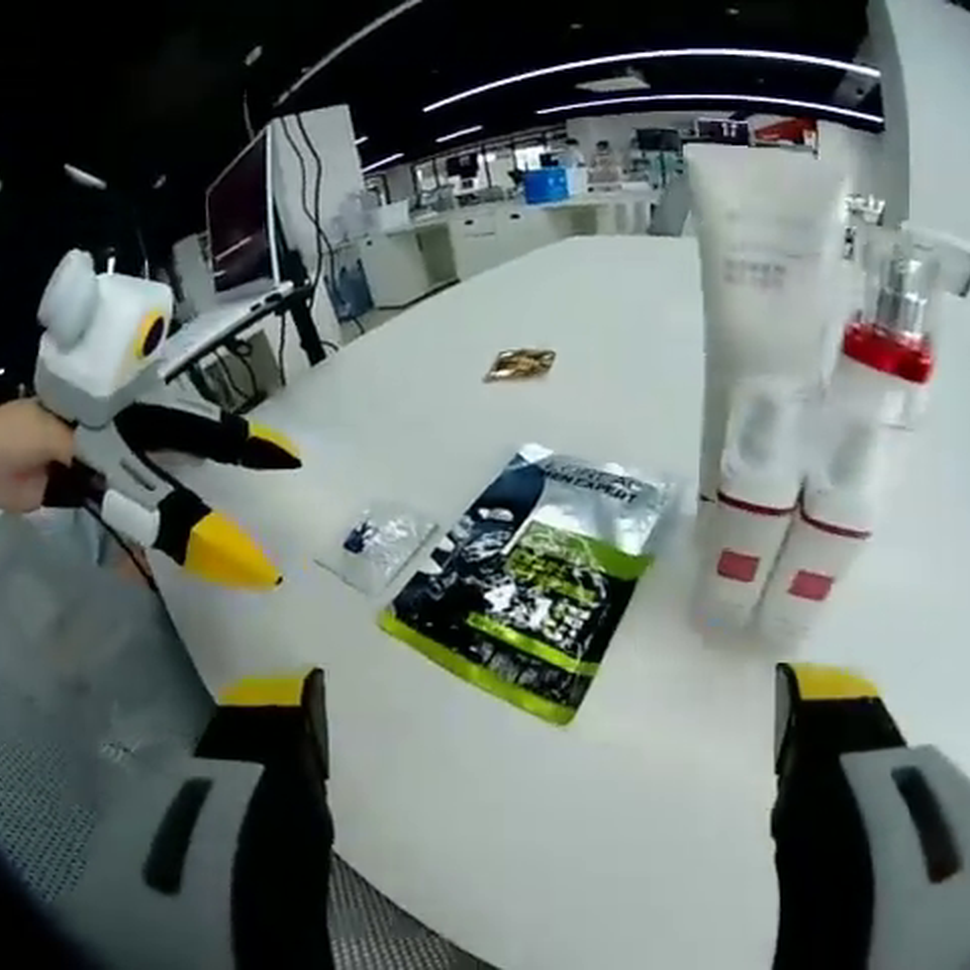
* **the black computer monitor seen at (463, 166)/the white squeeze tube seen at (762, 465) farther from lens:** black computer monitor
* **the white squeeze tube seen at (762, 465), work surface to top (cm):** 12
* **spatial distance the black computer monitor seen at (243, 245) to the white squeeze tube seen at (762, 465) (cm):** 72
